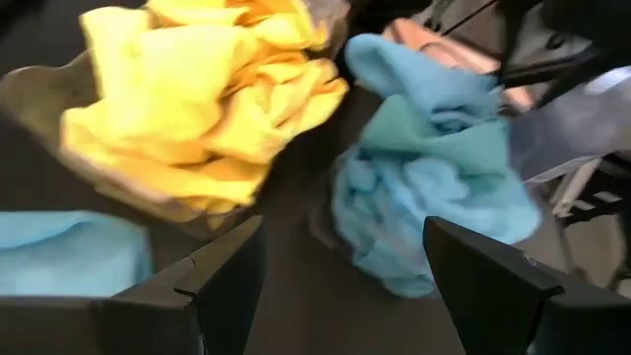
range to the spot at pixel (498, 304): 7.0 cm
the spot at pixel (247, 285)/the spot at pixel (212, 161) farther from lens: the spot at pixel (212, 161)
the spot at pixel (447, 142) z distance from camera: 25.2 cm
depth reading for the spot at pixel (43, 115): 21.3 cm
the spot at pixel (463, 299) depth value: 8.4 cm
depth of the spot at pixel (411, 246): 25.2 cm
